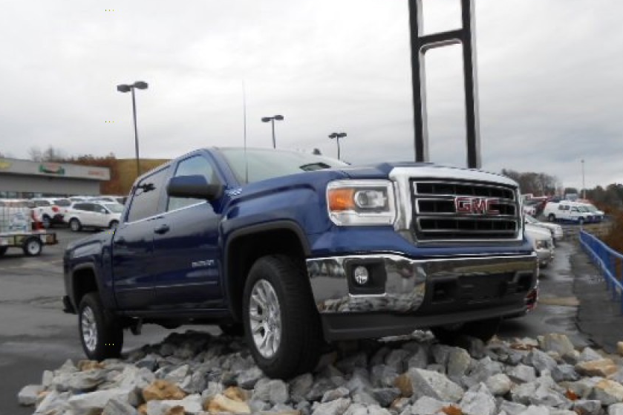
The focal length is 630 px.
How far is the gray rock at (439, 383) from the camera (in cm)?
400.0
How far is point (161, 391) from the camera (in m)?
4.602
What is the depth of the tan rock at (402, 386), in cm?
418.4
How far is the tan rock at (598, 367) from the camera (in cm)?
469.9
